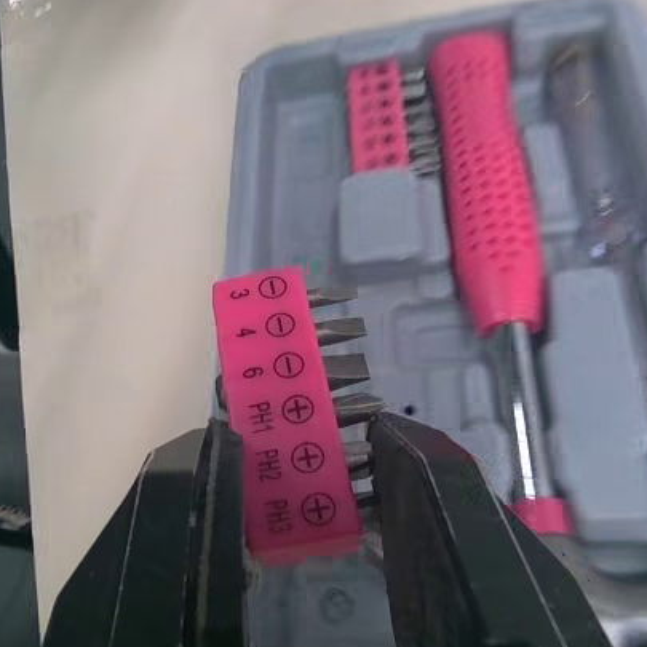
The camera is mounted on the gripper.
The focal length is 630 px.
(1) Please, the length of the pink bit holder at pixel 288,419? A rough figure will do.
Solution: 47mm
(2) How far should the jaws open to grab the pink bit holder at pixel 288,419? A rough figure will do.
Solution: 16mm
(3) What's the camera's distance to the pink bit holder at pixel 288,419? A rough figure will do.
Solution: 96mm
